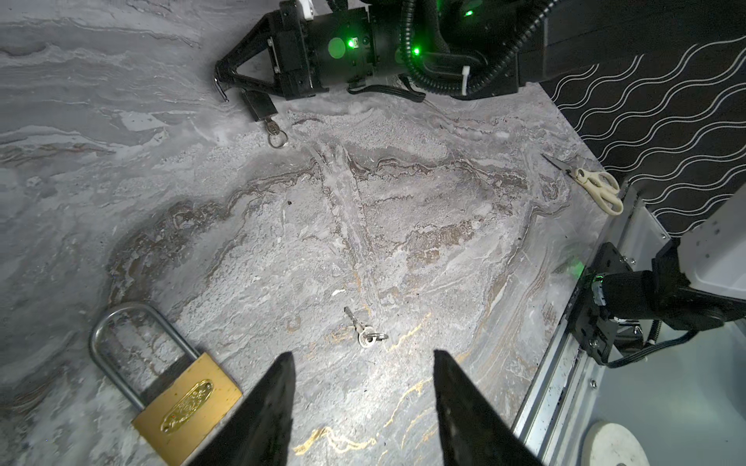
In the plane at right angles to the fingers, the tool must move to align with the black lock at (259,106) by 116 mm to the left and 61 mm up.
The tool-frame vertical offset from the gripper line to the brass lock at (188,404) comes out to 115 mm down.
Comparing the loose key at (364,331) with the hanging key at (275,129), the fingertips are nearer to the loose key.
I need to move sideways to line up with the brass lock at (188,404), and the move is 130 mm to the left.
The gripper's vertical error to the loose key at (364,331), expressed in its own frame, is 131 mm down.
